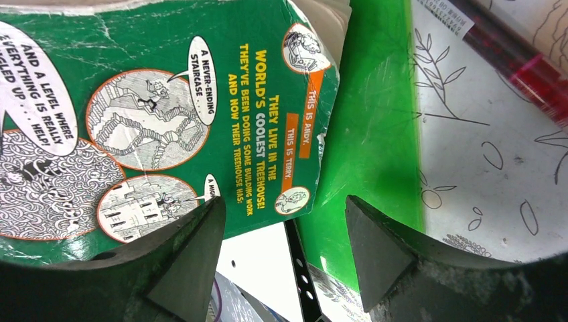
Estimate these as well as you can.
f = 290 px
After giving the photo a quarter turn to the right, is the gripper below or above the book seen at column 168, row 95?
below
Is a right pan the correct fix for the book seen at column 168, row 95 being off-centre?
no
